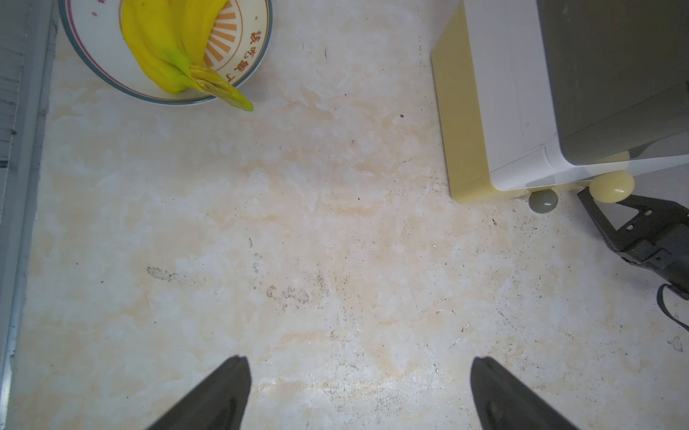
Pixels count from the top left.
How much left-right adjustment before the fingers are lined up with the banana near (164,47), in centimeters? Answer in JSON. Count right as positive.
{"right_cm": -16.7}

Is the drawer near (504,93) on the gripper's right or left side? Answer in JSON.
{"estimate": "right"}

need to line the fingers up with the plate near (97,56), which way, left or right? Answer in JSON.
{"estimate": "left"}

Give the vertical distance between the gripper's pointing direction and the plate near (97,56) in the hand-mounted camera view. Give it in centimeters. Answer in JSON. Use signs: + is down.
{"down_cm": -12.3}

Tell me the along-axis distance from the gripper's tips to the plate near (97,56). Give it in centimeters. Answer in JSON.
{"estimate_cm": 22.9}

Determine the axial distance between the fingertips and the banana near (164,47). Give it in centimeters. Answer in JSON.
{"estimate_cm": 19.5}

